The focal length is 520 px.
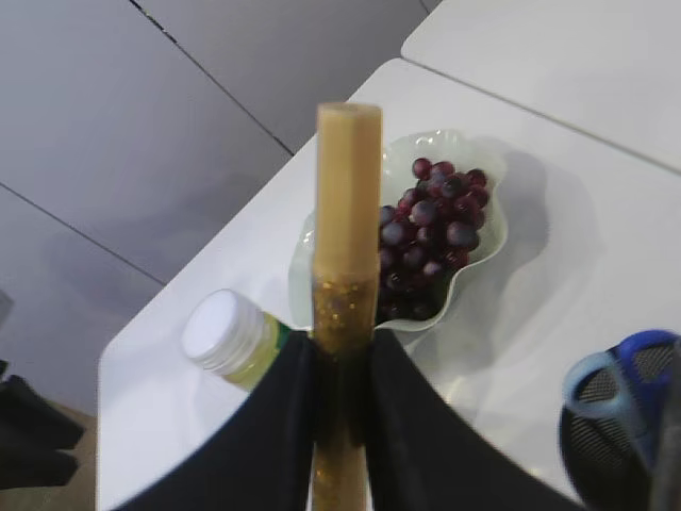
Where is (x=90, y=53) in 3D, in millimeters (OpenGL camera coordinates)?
(-433, 313, -905)

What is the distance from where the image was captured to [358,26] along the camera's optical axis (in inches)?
42.20

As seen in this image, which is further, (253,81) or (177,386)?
(253,81)

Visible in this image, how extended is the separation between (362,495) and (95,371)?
1.237 metres

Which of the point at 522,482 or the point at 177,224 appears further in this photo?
the point at 177,224

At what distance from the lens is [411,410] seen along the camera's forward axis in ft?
0.275

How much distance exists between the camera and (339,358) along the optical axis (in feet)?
0.346

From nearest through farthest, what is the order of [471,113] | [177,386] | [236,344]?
[236,344] → [471,113] → [177,386]

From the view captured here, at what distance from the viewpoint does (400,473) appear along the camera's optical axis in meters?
0.071

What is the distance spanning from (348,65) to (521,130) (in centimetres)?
67.0

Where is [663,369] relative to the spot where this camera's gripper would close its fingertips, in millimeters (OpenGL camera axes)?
(132, -29, -94)

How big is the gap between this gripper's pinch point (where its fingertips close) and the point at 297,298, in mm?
367

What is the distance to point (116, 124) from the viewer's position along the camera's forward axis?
3.174 ft

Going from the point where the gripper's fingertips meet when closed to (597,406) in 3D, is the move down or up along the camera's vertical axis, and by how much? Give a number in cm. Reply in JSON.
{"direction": "down", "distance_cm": 4.9}

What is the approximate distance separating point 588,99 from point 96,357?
3.657 feet

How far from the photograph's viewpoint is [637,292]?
0.347m

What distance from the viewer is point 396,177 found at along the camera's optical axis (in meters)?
0.526

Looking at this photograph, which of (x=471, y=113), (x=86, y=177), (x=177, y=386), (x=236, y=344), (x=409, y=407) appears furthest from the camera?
(x=86, y=177)

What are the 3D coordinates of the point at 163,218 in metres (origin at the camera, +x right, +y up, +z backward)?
(-0.371, 0.035, -1.083)

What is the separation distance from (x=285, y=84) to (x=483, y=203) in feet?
2.483

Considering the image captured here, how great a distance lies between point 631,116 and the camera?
43.0cm

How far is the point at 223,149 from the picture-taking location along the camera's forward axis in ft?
3.515

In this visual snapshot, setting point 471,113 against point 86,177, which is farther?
point 86,177

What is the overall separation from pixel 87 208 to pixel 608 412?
999 millimetres

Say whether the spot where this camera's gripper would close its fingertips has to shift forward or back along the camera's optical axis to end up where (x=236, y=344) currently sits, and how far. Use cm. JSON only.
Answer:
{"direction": "forward", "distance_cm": 13.2}

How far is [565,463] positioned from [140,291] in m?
1.059

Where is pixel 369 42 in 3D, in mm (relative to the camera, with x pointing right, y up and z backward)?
(56, 405, -1097)
